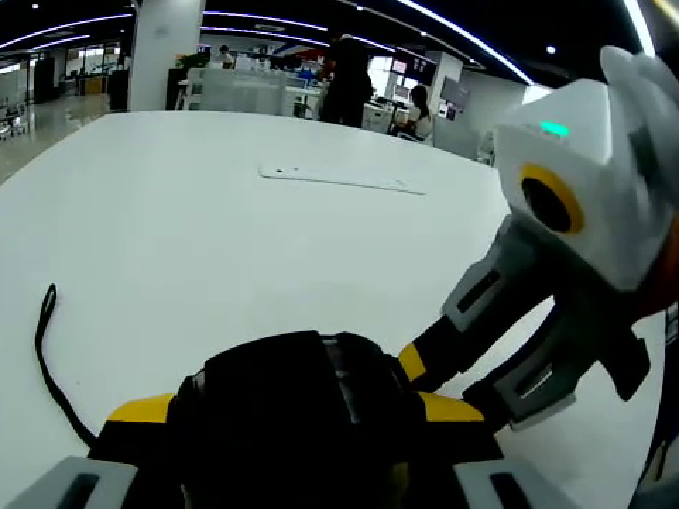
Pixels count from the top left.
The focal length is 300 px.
> Give me the depth of the black tape measure case seen at 292,449.
6.3 cm
> So how far away from us is the spot at pixel 191,274 in this picture?
20.9 cm
> How far is the spot at pixel 229,164 away from the black tape measure case seen at 292,449?
43.9 cm
